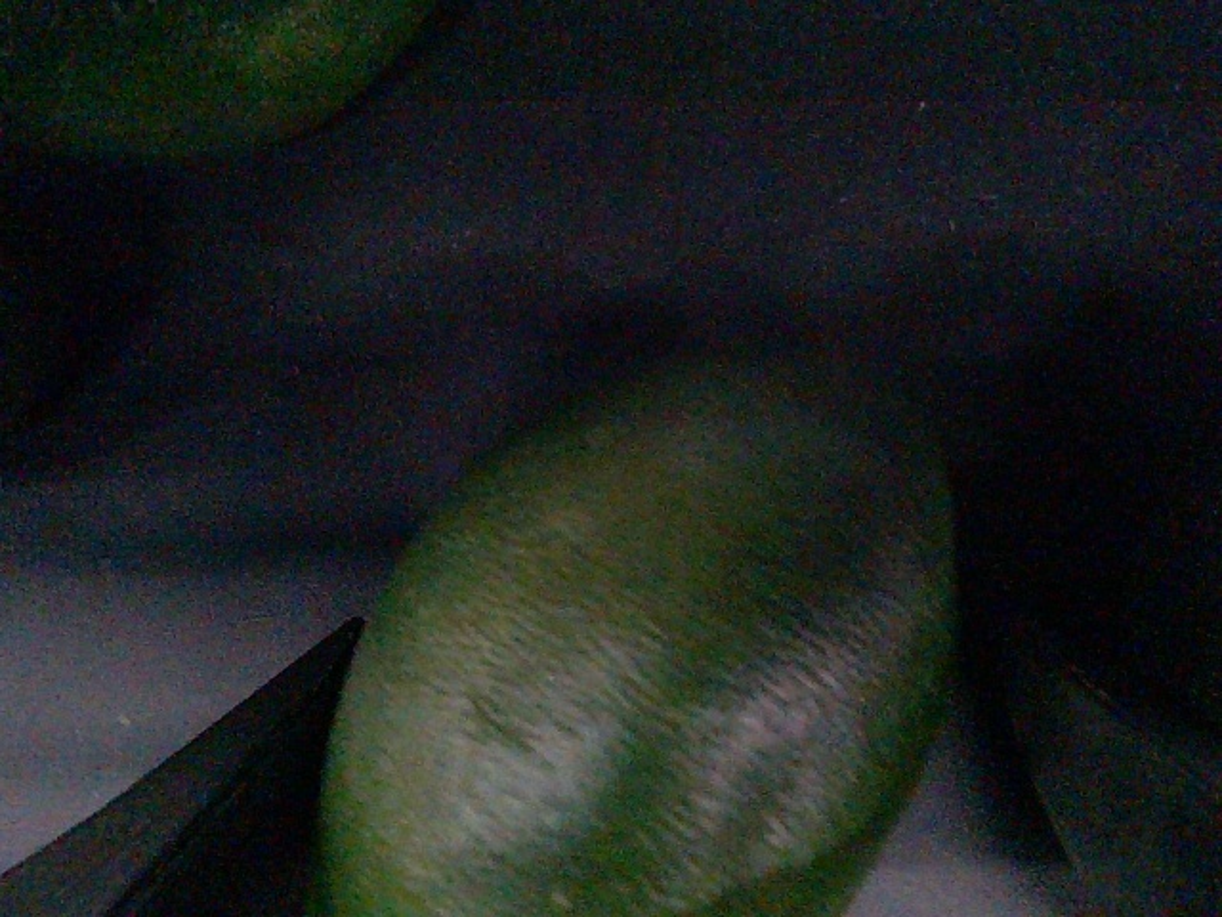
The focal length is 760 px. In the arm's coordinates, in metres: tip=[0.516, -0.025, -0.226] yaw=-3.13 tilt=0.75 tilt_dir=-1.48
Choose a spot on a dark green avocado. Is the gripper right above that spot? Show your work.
Dark green avocado: pixel (650, 669)
Spot straight below the gripper: (671, 638)
Error right in the picture ≈ -0.002 m
Error up in the picture ≈ -0.003 m
Picture right, in the arm's axes = (cos(yaw), sin(yaw)) = (cos(-3.13), sin(-3.13)) = (-1.000, -0.012)
Picture up, in the arm's axes = (-sin(yaw), cos(yaw)) = (0.012, -1.000)
Move = error right · picture right + error up · picture up = -0.002 · (-1.000, -0.012) + (-0.003) · (0.012, -1.000) = (0.002, 0.003) m
Target = tip + move = (0.516, -0.025) + (0.002, 0.003) = (0.518, -0.022) m
Length of the move = √(0.002² + 0.003²) = 0.004 m
Lined up (within 0.02 m)? 0.004 < 0.02, so yes
